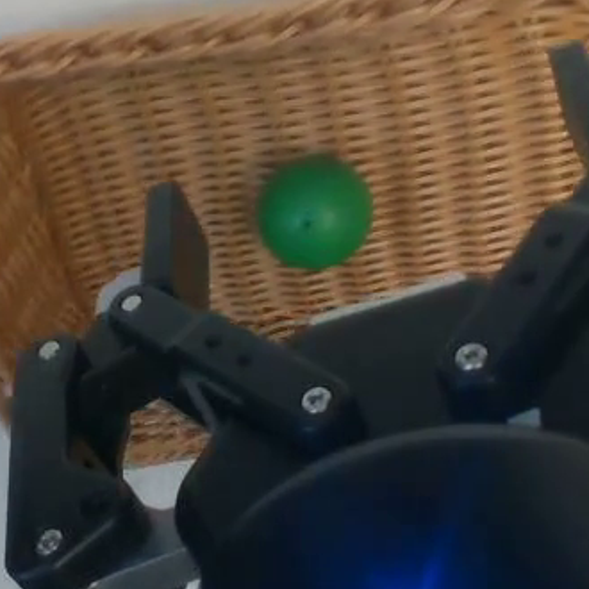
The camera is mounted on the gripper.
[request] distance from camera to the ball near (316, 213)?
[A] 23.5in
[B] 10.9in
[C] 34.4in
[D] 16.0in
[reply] [D]
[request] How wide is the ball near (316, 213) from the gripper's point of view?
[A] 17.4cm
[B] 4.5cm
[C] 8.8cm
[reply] [B]
